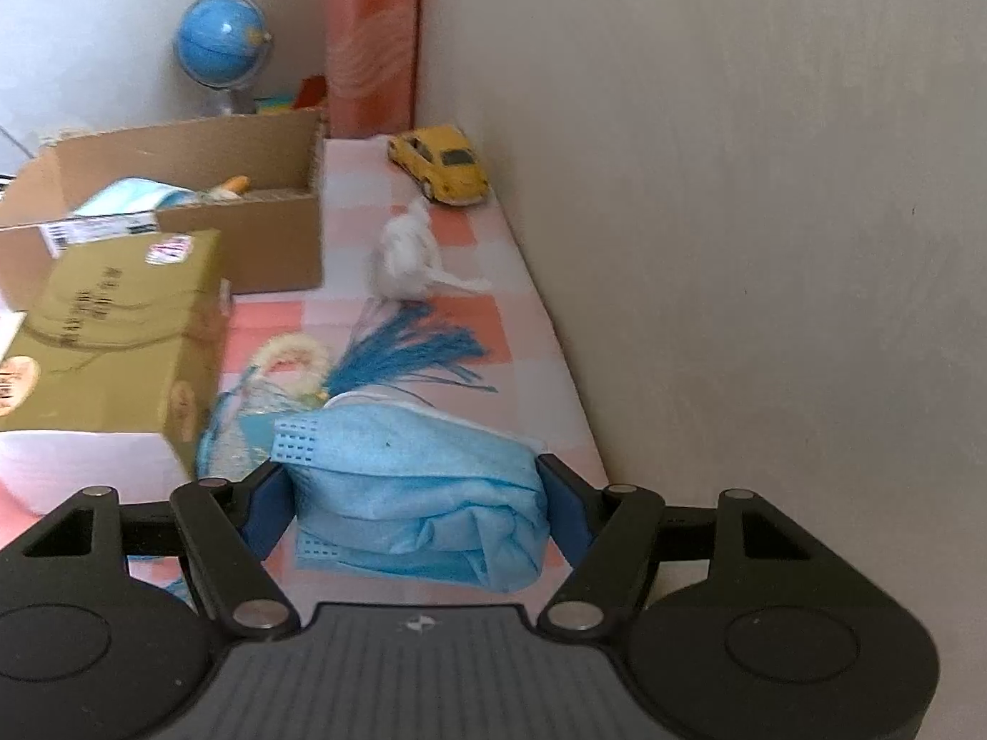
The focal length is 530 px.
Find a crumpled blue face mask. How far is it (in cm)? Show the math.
Pixel: (417, 491)
Edges: (289, 475), (546, 510)
Apparent size = √((546 - 289)² + (510 - 475)²) = 259 px
True size ≈ 6.0 cm
Distance from the camera = focal length × true size / apparent size = 530 × 6.0 / 259 = 12.3 cm
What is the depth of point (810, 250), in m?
0.114
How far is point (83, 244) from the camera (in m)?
0.239
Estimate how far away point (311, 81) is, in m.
1.137
